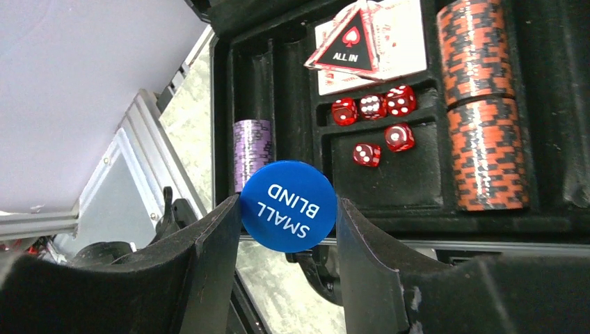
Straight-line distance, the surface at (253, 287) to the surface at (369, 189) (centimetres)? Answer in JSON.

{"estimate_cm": 17.3}

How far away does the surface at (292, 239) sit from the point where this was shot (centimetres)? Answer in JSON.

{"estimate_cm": 15.2}

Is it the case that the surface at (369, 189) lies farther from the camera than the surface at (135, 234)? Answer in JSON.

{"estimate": false}

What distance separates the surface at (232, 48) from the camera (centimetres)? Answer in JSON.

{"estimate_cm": 31.9}

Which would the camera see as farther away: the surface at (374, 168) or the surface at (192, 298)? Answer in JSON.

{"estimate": "surface at (374, 168)"}

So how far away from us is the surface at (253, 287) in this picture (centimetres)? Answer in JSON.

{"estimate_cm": 32.9}

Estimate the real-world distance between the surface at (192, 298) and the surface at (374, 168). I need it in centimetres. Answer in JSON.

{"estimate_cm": 20.4}

